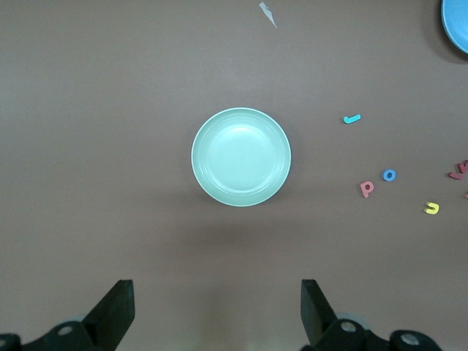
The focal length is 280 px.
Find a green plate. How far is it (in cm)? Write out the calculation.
Position in the image: (241, 150)
Endpoints: (191, 156), (290, 156)
Apparent span = 290 − 191 = 99 px
Physical span ≈ 19.6 cm
Depth = focal length × physical span / apparent span = 280 × 19.6 / 99 = 55.4 cm
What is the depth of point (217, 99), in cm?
56.8
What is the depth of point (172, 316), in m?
0.66
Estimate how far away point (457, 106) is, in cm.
56.1
